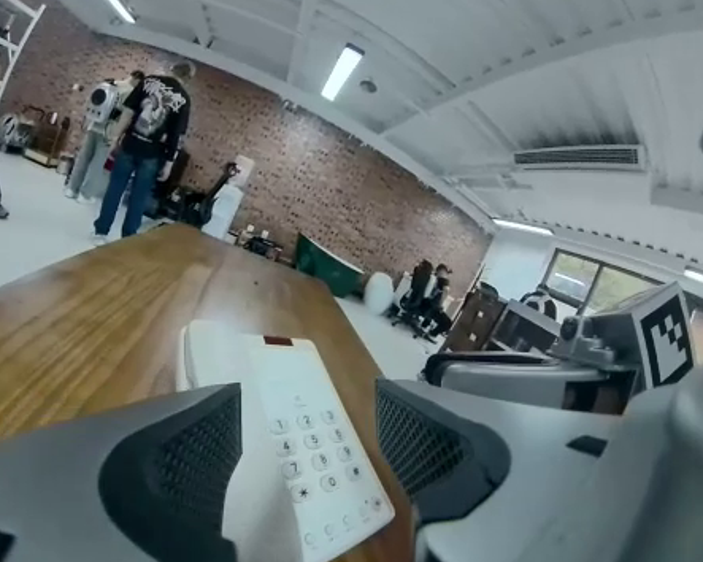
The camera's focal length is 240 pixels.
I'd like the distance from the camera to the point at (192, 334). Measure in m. 0.171 meters
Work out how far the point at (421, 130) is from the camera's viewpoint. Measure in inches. 121.2 inches
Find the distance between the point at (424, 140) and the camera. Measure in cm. 330.6 centimeters
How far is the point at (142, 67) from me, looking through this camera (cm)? 193.2 centimeters
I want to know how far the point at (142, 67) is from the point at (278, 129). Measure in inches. 98.9 inches
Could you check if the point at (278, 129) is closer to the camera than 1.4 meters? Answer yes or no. No
